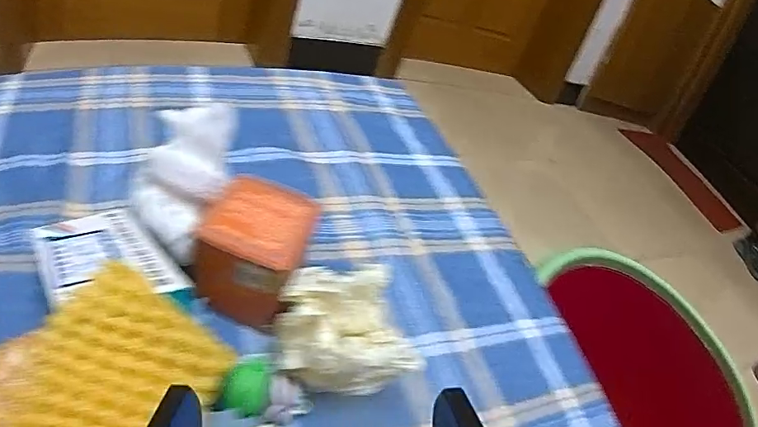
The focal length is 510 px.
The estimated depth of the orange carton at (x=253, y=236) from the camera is 0.209 m.
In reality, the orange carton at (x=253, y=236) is 0.044 m wide.
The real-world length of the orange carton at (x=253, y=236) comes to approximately 0.064 m.
